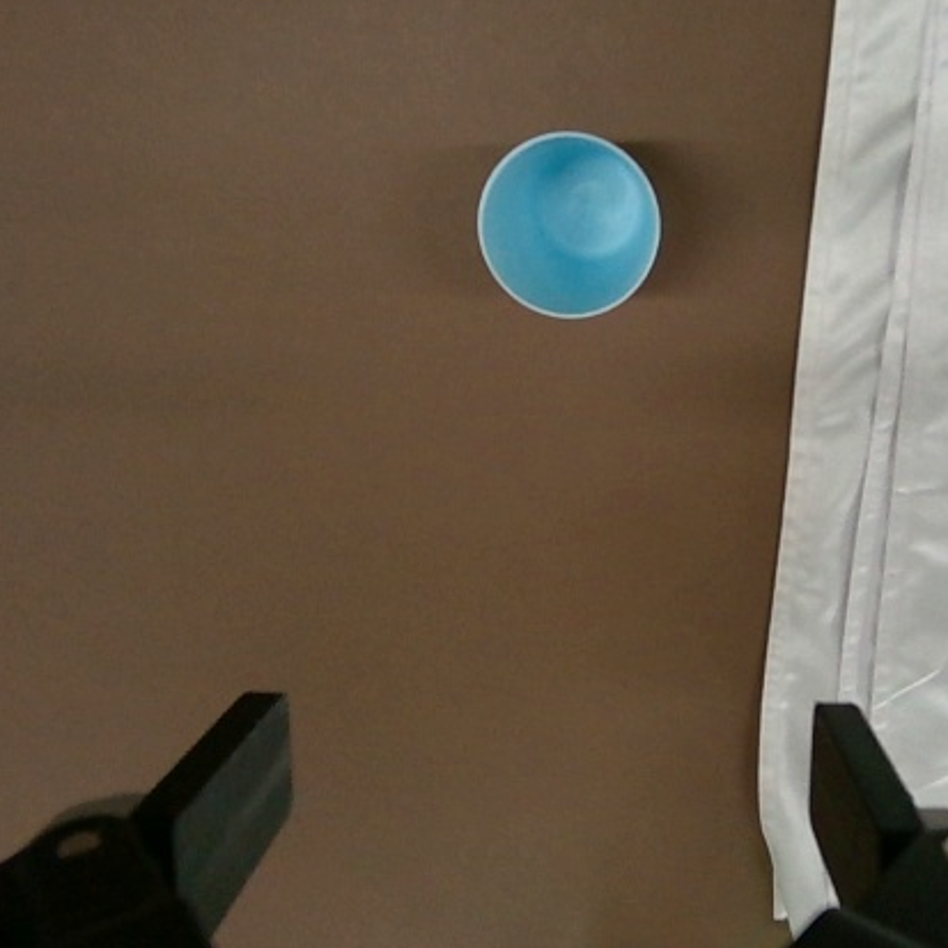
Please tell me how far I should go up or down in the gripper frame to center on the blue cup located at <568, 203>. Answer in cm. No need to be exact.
Go 14 cm up.

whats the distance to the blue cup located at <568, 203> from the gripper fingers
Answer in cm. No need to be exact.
Around 32 cm, I'd say.

